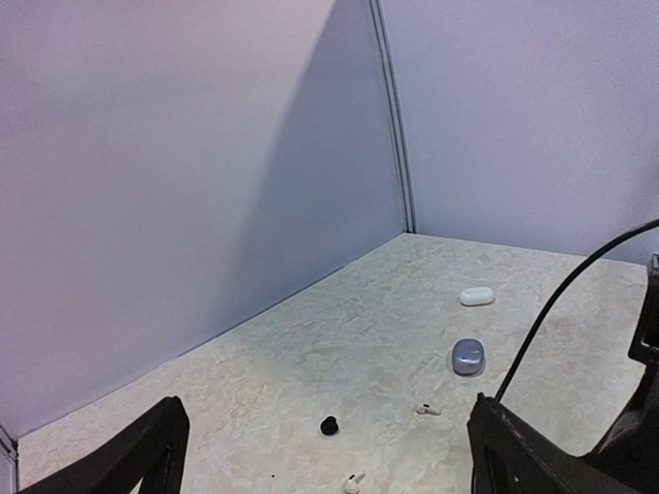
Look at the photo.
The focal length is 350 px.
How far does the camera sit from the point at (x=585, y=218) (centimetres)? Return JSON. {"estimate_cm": 69.1}
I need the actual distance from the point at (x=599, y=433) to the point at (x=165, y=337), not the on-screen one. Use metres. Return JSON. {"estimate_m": 0.710}
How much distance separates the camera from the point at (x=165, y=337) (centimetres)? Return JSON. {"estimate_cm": 61.0}
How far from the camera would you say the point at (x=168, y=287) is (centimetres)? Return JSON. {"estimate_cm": 60.9}
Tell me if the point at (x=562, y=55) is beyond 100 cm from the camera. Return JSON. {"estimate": false}
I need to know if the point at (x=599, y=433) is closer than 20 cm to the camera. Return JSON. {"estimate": false}
